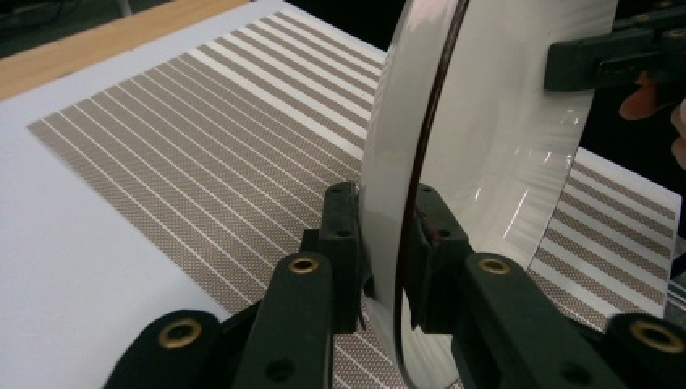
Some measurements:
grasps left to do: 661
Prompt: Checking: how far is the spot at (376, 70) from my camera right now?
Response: around 0.370 meters

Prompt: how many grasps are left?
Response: 661 grasps

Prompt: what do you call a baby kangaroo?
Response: a joey

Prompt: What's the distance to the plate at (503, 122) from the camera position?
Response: around 0.180 meters

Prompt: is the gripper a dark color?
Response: yes, it's dark

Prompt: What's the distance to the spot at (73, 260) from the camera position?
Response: around 0.215 meters

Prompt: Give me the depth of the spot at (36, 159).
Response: around 0.257 meters

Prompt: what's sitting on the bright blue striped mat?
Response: the mat's brown and white, not blue

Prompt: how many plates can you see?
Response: there's one plate.

